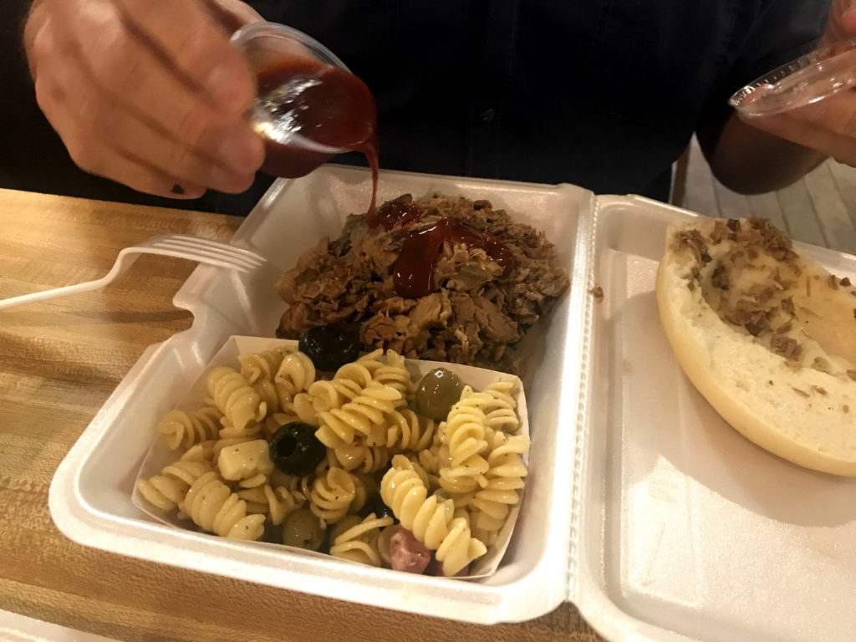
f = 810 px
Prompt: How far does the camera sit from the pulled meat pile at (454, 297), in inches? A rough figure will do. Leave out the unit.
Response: 13

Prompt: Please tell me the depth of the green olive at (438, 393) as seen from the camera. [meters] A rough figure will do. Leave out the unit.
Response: 0.30

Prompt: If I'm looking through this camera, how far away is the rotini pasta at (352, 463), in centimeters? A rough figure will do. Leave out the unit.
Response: 29

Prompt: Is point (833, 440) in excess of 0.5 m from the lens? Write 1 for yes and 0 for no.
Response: 0

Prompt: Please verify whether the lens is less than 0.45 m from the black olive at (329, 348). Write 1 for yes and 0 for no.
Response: 1

